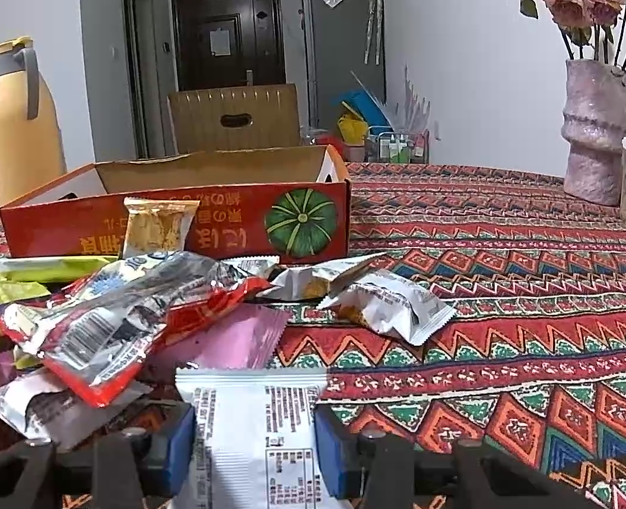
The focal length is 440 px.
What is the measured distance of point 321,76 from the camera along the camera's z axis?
116.92 inches

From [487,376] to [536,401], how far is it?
32mm

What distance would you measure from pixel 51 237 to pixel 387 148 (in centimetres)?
187.1

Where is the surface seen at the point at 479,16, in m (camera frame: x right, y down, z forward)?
(0.601, -0.837, 1.309)

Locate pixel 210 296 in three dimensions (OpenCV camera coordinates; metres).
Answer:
(-0.054, 0.022, 0.229)

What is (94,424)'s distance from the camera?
0.175 m

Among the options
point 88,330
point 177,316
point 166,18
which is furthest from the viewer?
point 166,18

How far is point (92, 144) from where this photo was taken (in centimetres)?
263.1

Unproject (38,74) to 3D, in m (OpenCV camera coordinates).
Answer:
(-0.426, -0.309, 0.573)

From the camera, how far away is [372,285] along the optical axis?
0.876 feet

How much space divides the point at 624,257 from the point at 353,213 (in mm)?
324

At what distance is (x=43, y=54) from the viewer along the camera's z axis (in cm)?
234.7

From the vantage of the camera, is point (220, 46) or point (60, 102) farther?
point (220, 46)

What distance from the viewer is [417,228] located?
0.457 m

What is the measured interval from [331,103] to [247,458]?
3137mm

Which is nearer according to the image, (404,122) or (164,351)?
(164,351)

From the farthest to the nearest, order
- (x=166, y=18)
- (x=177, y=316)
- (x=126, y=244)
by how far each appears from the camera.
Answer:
(x=166, y=18) > (x=126, y=244) > (x=177, y=316)

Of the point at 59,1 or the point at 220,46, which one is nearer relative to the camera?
the point at 59,1

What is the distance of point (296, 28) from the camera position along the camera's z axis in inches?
173.18

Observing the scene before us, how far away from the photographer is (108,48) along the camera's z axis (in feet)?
9.186

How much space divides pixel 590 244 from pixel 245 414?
0.465 meters

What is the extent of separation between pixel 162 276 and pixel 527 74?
1208 millimetres

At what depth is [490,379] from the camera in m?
0.220
